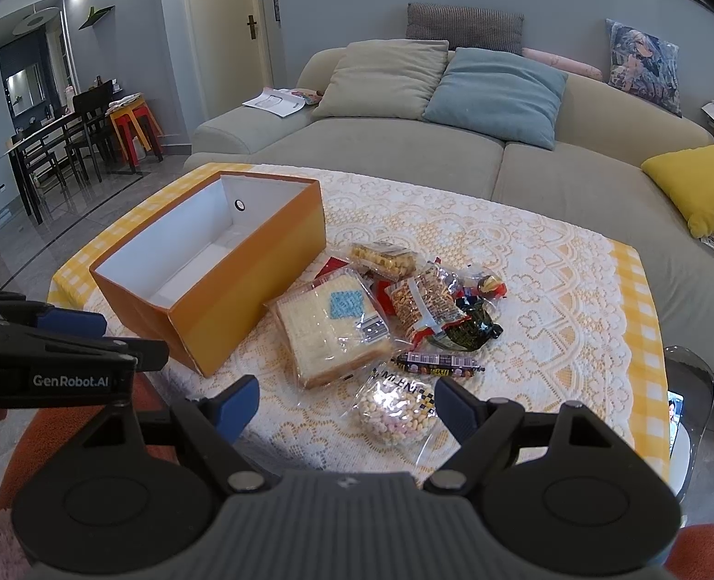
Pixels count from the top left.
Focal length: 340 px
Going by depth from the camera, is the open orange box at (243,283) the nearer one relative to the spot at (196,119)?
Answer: Yep
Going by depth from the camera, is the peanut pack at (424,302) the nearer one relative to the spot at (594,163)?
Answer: Yep
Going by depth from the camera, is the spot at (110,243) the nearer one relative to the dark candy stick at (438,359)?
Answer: Nope
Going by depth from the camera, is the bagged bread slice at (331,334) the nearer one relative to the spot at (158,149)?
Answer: Yep
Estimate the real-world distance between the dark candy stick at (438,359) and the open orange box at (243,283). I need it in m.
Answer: About 0.239 m, straight-line.
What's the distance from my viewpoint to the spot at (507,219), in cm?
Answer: That's 60.5 cm.
